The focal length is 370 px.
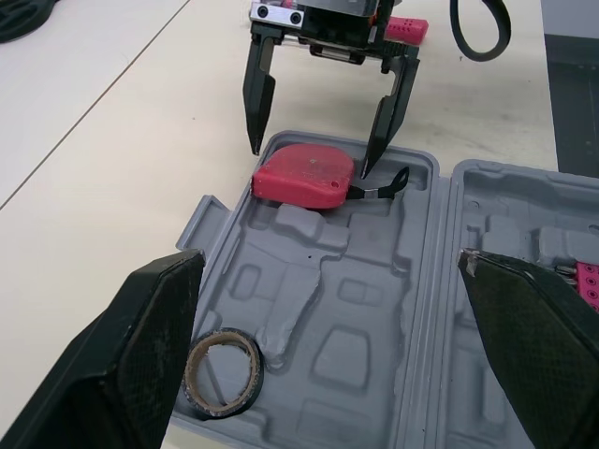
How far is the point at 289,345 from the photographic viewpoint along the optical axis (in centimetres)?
19.1

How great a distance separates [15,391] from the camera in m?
0.204

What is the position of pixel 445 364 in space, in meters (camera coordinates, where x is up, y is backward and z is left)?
(-0.065, -0.173, -0.067)

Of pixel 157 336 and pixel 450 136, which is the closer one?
pixel 157 336

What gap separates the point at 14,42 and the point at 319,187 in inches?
17.14

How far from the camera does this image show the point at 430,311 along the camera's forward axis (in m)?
0.188

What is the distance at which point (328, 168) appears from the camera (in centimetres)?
23.5

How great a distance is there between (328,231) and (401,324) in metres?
0.070

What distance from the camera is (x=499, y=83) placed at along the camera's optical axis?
1.050ft

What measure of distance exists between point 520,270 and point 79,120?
1.219ft

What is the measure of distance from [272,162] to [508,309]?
18.1cm

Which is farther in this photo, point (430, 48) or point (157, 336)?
point (430, 48)

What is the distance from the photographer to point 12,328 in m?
0.225

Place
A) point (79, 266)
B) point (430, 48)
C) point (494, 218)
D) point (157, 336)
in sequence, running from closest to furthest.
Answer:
1. point (157, 336)
2. point (494, 218)
3. point (79, 266)
4. point (430, 48)

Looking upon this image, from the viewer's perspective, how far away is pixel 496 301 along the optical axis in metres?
0.084

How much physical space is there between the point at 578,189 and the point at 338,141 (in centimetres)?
15.3

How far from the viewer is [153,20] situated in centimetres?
42.6

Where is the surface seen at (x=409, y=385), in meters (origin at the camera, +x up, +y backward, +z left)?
(-0.073, -0.170, -0.049)

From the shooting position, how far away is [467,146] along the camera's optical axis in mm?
280

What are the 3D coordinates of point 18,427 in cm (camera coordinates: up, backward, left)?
(-2.8, -5.1, 4.0)

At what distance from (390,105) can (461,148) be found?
92 millimetres

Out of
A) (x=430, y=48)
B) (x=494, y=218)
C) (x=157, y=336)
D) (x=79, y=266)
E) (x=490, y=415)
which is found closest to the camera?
(x=157, y=336)

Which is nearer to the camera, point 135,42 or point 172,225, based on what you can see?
point 172,225
